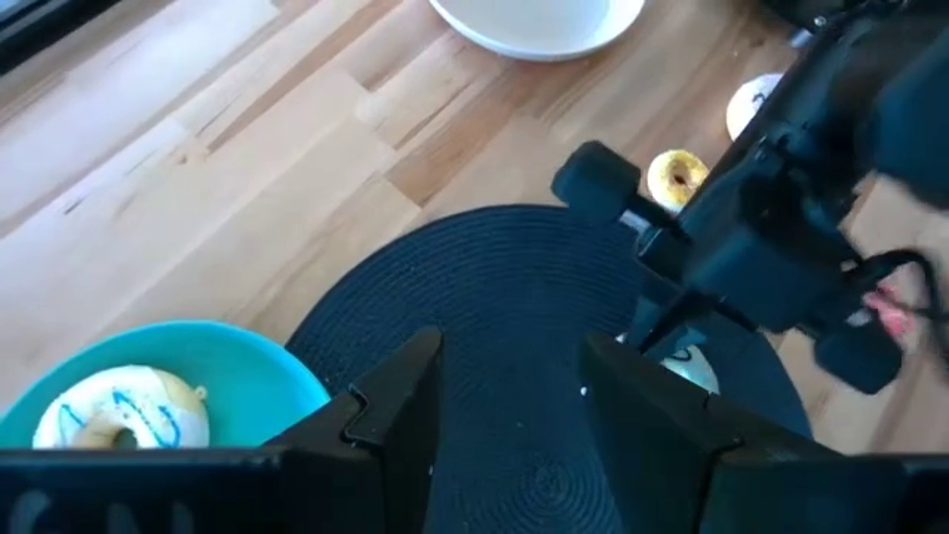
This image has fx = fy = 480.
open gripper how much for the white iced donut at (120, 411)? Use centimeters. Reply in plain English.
The white iced donut at (120, 411) is roughly 3.7 centimetres across.
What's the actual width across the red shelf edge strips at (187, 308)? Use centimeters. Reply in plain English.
This photo doesn't show any red shelf edge strips.
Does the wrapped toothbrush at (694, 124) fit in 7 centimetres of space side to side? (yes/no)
There isn't a wrapped toothbrush in this view.
